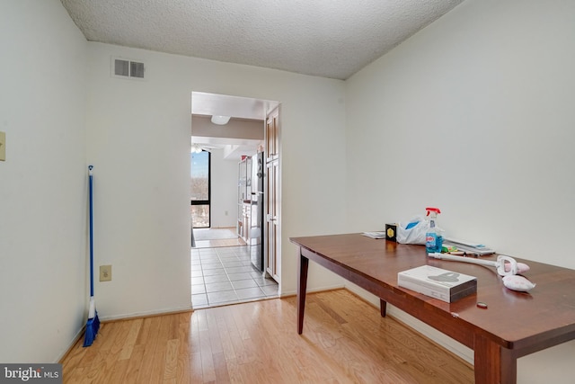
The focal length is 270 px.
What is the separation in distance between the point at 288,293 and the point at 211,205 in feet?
18.5

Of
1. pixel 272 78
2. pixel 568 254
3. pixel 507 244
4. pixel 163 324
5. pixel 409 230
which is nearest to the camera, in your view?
pixel 568 254

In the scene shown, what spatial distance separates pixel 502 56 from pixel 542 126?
475mm

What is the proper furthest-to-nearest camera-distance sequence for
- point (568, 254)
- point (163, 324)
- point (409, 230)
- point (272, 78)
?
point (272, 78) > point (163, 324) > point (409, 230) > point (568, 254)

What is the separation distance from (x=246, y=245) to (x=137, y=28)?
13.9 feet

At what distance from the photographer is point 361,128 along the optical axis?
2.72 meters

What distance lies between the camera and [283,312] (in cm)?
241

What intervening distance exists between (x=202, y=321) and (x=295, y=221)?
4.09 ft

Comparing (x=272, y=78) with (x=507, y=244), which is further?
(x=272, y=78)

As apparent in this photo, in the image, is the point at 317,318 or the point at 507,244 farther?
the point at 317,318

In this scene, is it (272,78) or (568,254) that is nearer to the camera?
(568,254)

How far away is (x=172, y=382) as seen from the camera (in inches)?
59.8

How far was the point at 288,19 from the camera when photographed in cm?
188

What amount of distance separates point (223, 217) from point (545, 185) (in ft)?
24.5

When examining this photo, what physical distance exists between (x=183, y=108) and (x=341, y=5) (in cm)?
153

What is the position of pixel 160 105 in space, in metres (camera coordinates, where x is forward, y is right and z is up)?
(2.36, -1.12, 0.76)

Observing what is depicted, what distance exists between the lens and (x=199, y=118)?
177 inches

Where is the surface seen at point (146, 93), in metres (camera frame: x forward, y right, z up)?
(2.32, -1.22, 0.86)

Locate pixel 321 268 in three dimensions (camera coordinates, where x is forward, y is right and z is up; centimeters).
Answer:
(292, 37, -83)

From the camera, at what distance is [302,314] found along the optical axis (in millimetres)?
2025

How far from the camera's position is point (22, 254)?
1.33 meters

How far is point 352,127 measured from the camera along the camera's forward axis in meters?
2.87

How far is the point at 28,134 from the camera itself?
1.39m
